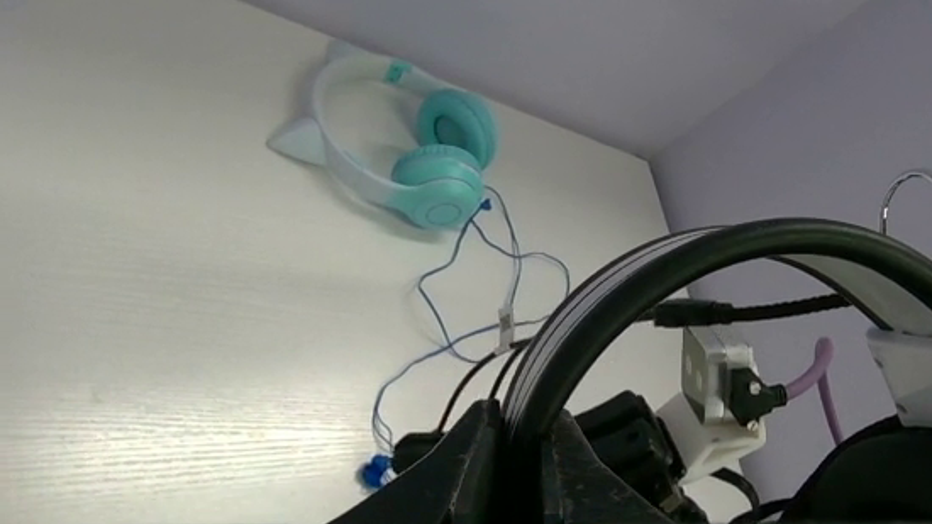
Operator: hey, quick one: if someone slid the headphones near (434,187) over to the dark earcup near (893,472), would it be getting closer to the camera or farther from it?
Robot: closer
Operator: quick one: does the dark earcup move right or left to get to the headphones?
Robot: left
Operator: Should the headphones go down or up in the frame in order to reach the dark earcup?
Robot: down
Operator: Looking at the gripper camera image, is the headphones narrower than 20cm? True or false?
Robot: true
